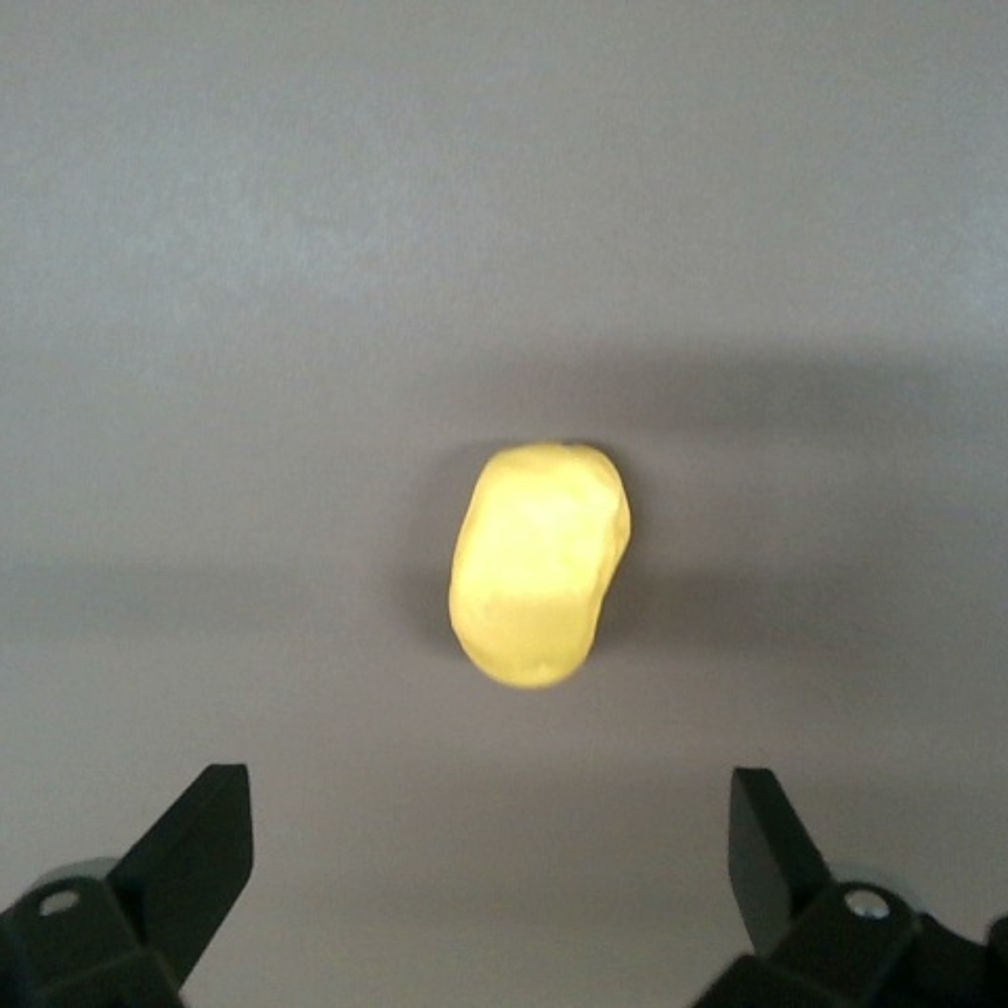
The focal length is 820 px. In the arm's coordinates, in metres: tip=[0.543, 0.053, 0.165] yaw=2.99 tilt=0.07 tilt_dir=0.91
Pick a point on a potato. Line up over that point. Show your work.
Potato: pixel (538, 561)
Spot straight below the gripper: (524, 639)
Offset right in the picture ~ 0.006 m
Offset up in the picture ~ 0.028 m
Picture right, in the arm's axes = (cos(yaw), sin(yaw)) = (cos(2.99), sin(2.99)) = (-0.989, 0.151)
Picture up, in the arm's axes = (-sin(yaw), cos(yaw)) = (-0.151, -0.989)
Move = offset right * picture right + offset up * picture up = 0.006 * (-0.989, 0.151) + 0.028 * (-0.151, -0.989) = (-0.010, -0.027) m
New position = tip + move = (0.543, 0.053) + (-0.010, -0.027) = (0.533, 0.026) m
Distance to move = sqrt((-0.010)**2 + (-0.027)**2) = 0.029 m
Lined up already (within 0.02 m)? 0.029 >= 0.02, so no
